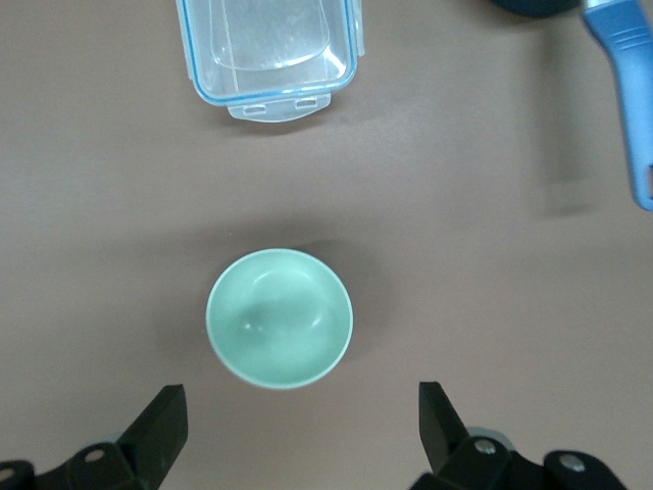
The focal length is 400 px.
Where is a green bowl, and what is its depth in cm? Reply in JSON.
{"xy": [280, 315], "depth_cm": 40.2}
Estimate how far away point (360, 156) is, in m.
0.382
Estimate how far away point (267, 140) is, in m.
0.380
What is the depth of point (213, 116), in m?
0.375
